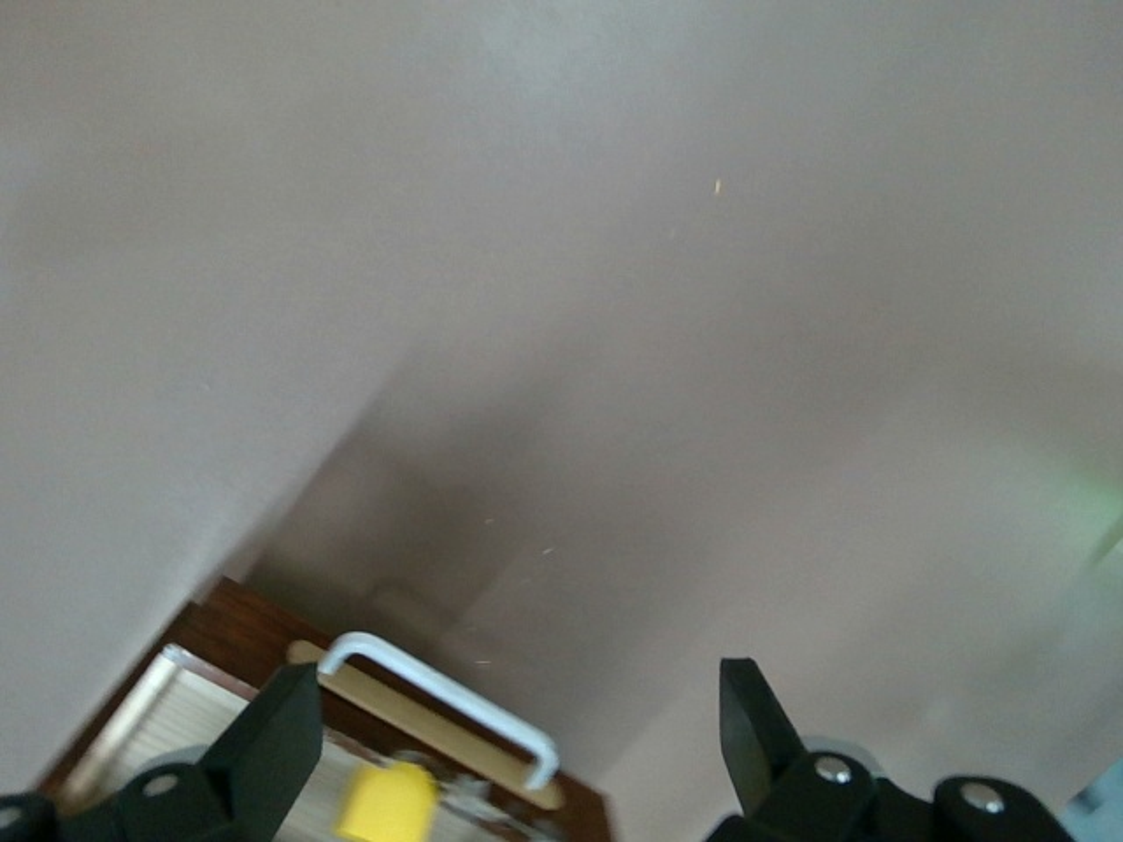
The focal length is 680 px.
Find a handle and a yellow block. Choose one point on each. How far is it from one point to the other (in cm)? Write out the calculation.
Handle: at (348, 644), depth ≈ 40.6 cm
Yellow block: at (392, 802), depth ≈ 41.0 cm
Offset across the image ≈ 10.1 cm
Depth offset = 41.0 − 40.6 = 0.4 cm
Distance = √(offset across the image² + depth offset²) = √(10.1² + 0.4²) = 10.1 cm
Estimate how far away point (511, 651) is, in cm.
59.3
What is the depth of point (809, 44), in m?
0.46
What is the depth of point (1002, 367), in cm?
55.2
